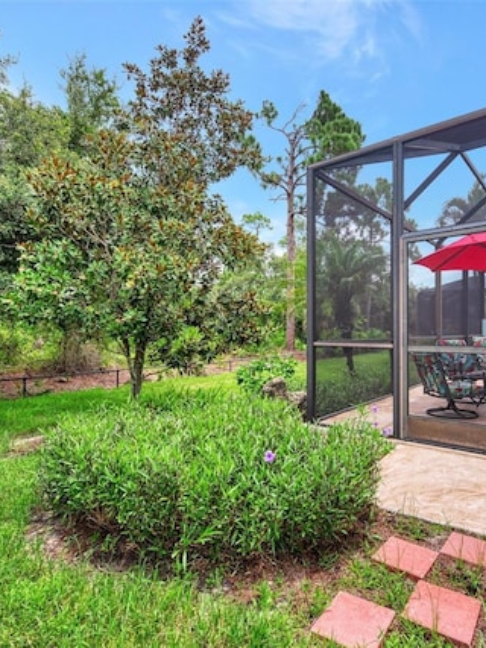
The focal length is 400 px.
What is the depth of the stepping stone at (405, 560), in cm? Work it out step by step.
Endpoints: (379, 547), (431, 567)
Physical span ≈ 31.1 cm
Apparent span = √((431 - 379)² + (567 - 547)²) = 56 px
Distance from the camera = focal length × physical span / apparent span = 400 × 31.1 / 56 = 222.1 cm
